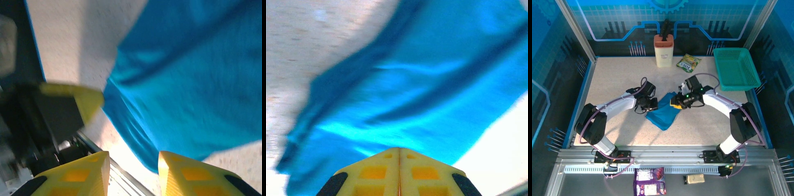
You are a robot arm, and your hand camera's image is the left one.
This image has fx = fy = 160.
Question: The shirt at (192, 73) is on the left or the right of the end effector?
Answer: right

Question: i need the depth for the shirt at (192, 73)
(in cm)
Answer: 15 cm

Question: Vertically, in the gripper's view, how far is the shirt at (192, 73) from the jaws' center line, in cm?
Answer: up: 3 cm

